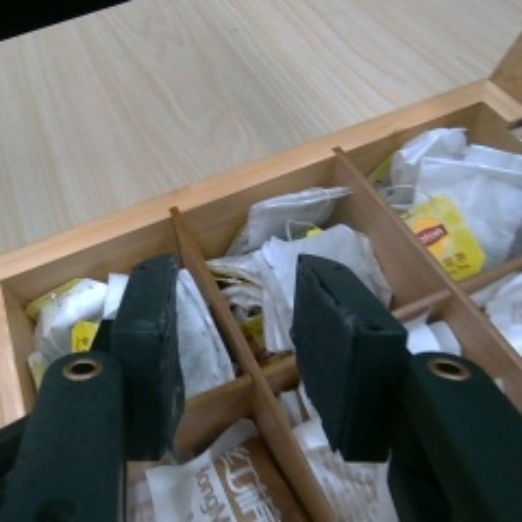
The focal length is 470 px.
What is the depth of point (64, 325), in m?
0.177
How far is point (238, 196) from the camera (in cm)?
18.1
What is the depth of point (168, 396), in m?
0.080
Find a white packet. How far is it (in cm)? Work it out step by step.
Pixel: (303, 207)
Edges: (239, 232), (349, 191)
Span in the image = sqrt((349 - 239)^2 + (232 - 191)^2) = 117 px
True span ≈ 4.6 cm
Depth = focal length * true span / span in the image = 470 * 4.6 / 117 = 18.5 cm
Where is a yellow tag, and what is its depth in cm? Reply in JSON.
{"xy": [433, 220], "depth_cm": 17.6}
